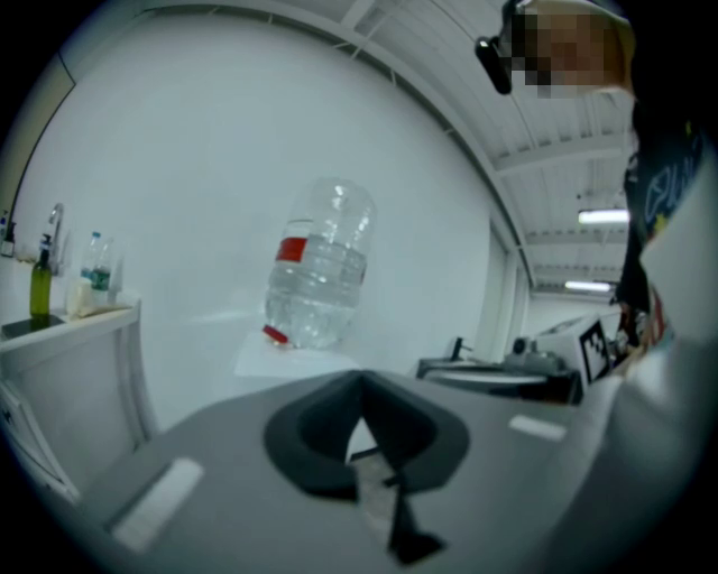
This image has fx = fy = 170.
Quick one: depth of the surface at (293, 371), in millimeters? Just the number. 298
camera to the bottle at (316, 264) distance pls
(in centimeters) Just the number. 34.9
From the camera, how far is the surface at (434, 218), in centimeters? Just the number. 106.9
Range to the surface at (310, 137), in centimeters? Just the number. 59.7
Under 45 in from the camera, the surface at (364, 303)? Yep.
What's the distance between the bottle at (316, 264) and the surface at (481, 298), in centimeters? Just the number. 185.6
